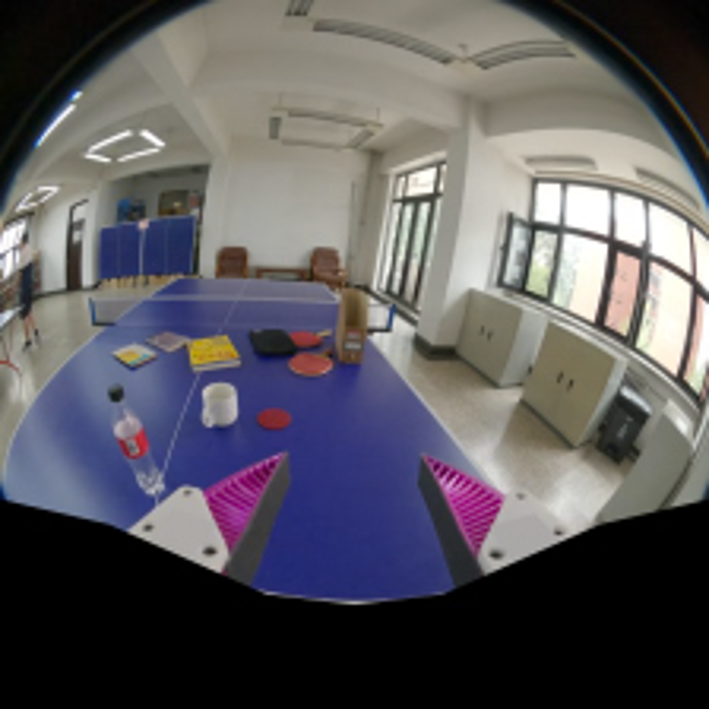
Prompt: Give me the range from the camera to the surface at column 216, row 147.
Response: Its depth is about 3.644 metres.

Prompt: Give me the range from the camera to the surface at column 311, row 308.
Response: Its depth is about 1.778 metres.

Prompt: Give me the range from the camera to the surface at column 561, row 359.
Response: Its depth is about 2.059 metres.

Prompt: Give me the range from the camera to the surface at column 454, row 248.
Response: Its depth is about 2.986 metres.

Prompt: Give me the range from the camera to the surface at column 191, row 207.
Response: Its depth is about 5.008 metres.

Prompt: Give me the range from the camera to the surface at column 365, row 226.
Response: Its depth is about 6.478 metres.

